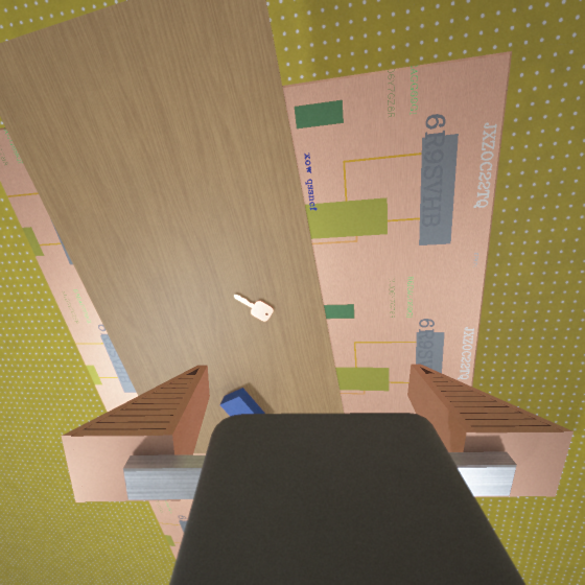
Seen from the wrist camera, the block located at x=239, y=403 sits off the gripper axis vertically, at 0.238 m down.
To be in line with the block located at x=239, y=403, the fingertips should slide 0.078 m to the left.
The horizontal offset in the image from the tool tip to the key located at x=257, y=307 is 0.046 m to the left.
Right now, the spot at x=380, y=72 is 0.313 m from the gripper tips.
